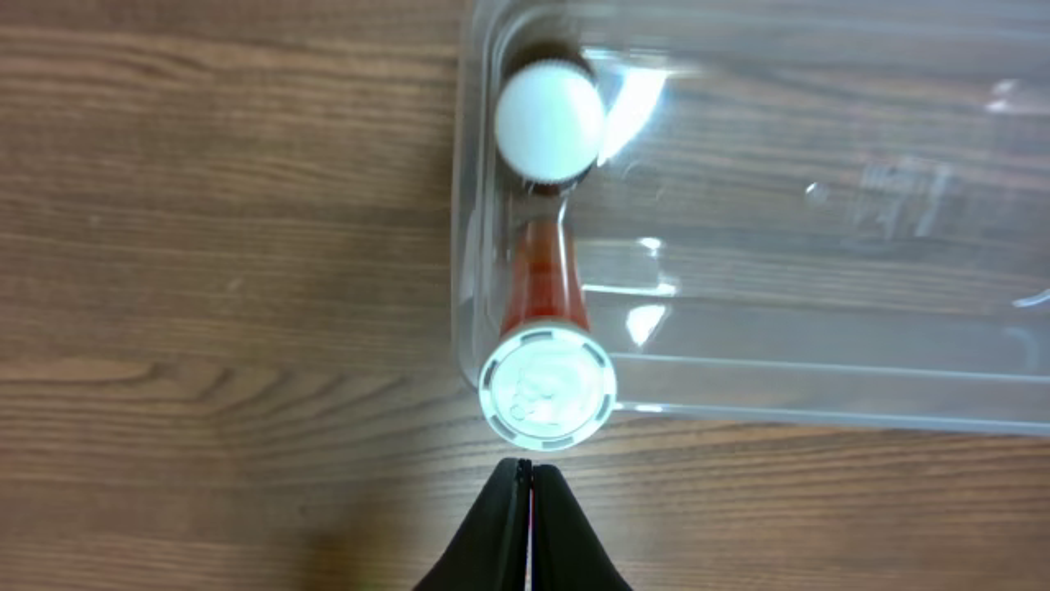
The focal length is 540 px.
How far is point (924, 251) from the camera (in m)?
0.26
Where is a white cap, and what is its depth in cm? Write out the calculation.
Pixel: (548, 107)
Endpoints: (549, 61), (549, 183)
Span in pixels = 183 - 61 = 122 px
Real span ≈ 2.9 cm
Depth = focal length * real span / span in pixels = 540 * 2.9 / 122 = 12.8 cm
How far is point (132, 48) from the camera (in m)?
0.23
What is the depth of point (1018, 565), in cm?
33.1
